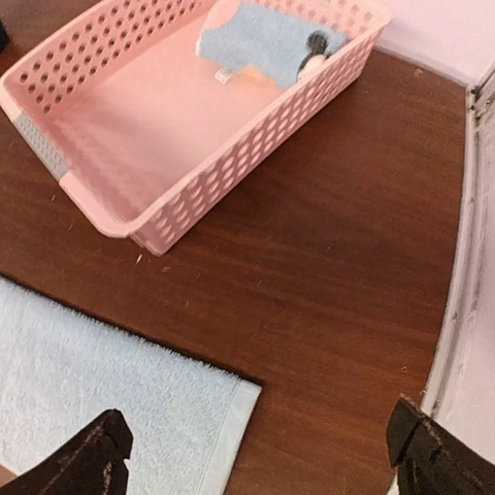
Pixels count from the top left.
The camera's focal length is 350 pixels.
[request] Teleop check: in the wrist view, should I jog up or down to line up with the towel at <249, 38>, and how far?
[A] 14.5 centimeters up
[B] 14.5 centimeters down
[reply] [A] 14.5 centimeters up
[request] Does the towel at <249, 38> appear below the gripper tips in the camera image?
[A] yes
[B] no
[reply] [B] no
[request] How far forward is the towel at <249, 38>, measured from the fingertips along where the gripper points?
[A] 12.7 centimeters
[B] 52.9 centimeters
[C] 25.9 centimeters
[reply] [C] 25.9 centimeters
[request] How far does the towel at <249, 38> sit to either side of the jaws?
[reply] 0.8 centimeters to the left.
